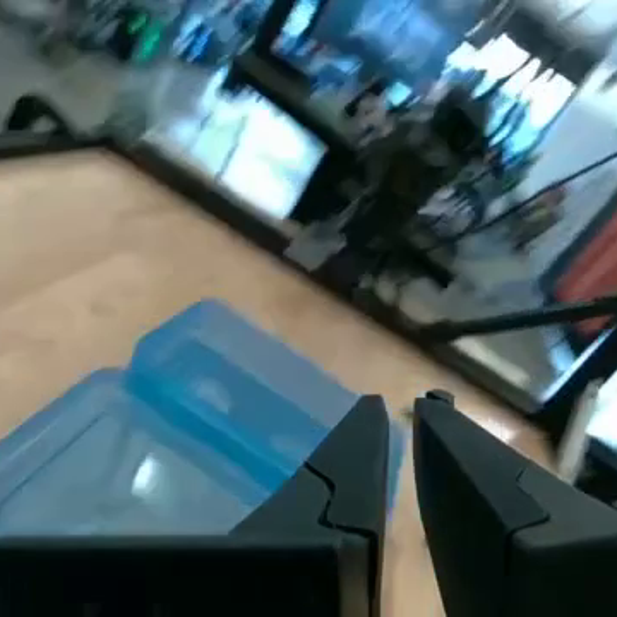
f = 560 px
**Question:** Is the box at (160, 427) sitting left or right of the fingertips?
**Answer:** For alignment with the box at (160, 427), the direction of travel is left.

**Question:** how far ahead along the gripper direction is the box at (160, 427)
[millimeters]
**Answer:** In the gripper's forward direction, the gap from the tips to the box at (160, 427) measures 242 mm.

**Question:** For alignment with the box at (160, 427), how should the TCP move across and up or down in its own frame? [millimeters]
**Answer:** The in-plane displacement from the gripper axis to the box at (160, 427) amounts to 139 mm left and 152 mm down.

